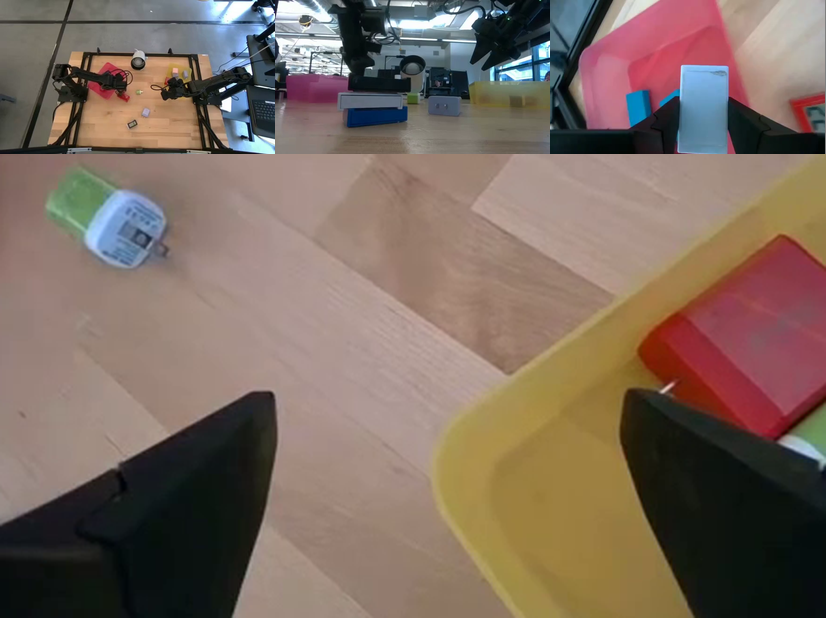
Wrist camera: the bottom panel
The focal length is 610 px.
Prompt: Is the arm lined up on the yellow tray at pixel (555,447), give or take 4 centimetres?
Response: No

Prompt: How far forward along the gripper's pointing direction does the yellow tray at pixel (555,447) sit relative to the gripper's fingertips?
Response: Something like 0.08 metres.

